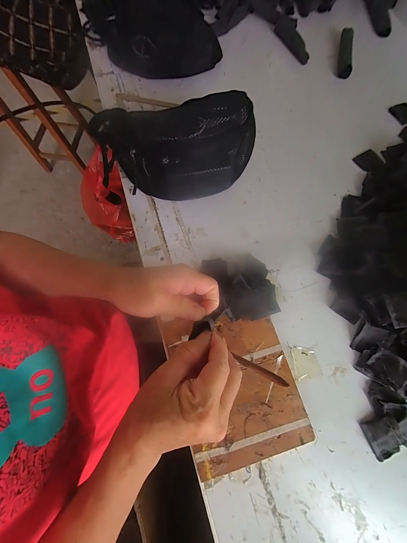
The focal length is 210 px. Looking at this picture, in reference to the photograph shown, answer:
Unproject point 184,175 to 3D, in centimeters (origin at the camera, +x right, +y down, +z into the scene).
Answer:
(-3.5, -17.3, 37.4)

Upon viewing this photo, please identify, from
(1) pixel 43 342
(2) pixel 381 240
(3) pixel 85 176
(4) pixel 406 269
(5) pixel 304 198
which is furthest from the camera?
(3) pixel 85 176

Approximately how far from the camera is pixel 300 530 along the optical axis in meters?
0.284

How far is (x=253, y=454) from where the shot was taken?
0.297 meters

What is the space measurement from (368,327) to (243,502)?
1.061ft

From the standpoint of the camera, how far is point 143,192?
41.4 centimetres

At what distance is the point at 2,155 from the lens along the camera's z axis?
1.405 m

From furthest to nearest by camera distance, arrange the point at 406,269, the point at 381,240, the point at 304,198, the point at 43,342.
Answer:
the point at 304,198
the point at 381,240
the point at 406,269
the point at 43,342

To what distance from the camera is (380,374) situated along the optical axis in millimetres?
325

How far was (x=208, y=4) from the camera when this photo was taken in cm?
58.8

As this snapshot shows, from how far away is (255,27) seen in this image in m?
0.570

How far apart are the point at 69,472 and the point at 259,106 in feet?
2.343

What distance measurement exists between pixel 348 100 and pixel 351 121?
2.61 inches

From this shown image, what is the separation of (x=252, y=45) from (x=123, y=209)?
2.669ft

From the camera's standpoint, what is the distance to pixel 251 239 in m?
0.402

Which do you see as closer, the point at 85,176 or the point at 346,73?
the point at 346,73

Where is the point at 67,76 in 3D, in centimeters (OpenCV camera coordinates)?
(-57.0, -81.6, 86.4)

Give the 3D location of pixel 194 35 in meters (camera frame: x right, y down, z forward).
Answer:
(-0.021, -0.546, 0.478)

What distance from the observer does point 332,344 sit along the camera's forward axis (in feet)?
1.149

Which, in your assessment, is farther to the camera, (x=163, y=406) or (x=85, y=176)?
(x=85, y=176)

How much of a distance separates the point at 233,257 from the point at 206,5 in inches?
29.89

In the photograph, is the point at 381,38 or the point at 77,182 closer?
the point at 381,38

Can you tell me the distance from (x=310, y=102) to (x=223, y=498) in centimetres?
78.0
